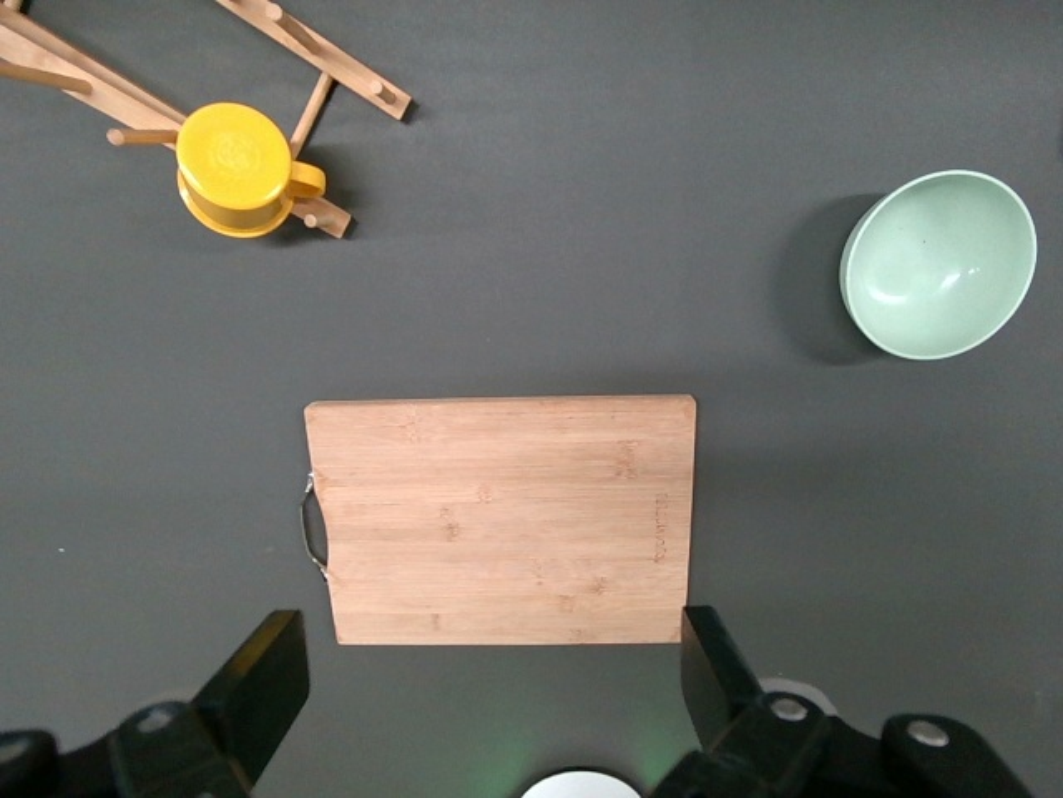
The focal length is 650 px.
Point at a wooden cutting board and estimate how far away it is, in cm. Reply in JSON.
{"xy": [489, 519], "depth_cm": 57.4}
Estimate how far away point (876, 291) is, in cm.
51.1
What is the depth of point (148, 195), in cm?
51.1
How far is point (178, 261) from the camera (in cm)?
52.5
